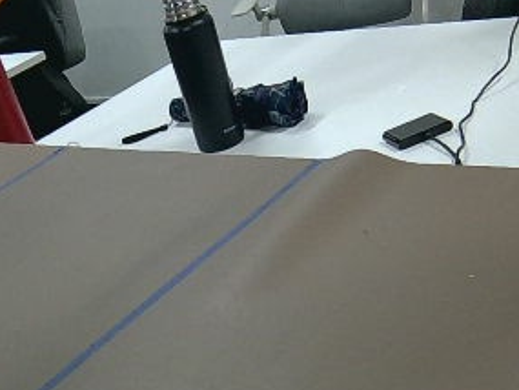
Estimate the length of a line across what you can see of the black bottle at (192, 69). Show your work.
Actual size: about 6.5 cm
Endpoints: (176, 74), (222, 61)
Apparent size = sqrt((222 - 176)^2 + (74 - 61)^2) = 48 px
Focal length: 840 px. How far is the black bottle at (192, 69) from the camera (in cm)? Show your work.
Distance = focal length * actual size / apparent size = 840 * 6.5 / 48 = 113.8 cm
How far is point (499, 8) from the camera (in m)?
1.378
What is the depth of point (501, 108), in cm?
104.8
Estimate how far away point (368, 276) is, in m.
0.609
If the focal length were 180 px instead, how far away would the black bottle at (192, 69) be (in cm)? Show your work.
Distance = focal length * actual size / apparent size = 180 * 6.5 / 48 = 24.4 cm
